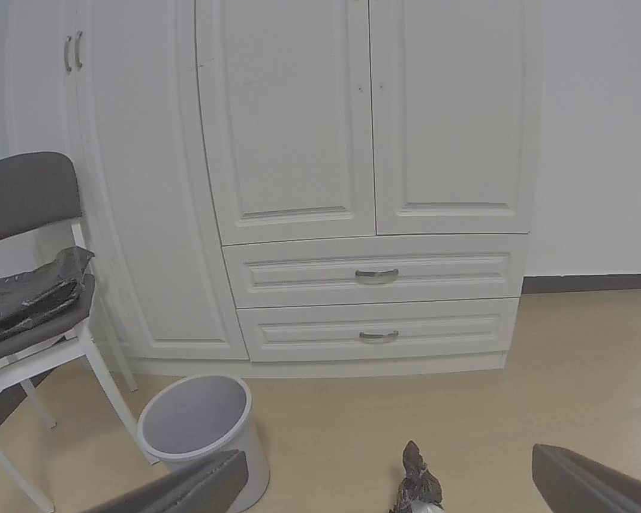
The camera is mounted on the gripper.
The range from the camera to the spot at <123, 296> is 922 mm.
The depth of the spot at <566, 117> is 1004 mm.
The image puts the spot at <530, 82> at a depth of 567 mm.
